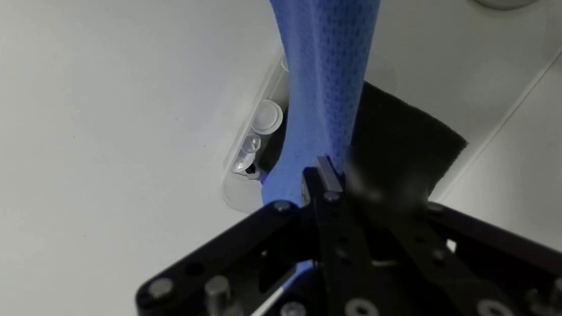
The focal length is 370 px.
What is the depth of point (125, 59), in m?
0.29
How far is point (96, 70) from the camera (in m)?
0.28
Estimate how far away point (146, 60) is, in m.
0.29
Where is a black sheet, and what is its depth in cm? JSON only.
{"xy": [409, 134], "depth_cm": 28.1}
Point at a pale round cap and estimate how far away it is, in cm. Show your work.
Position in the image: (267, 117)
Edge pixels: (261, 134), (274, 102)
Span in the image = √((274 − 261)² + (134 − 102)²) = 35 px
Real span ≈ 3.1 cm
Depth = focal length × real span / span in the image = 370 × 3.1 / 35 = 32.8 cm
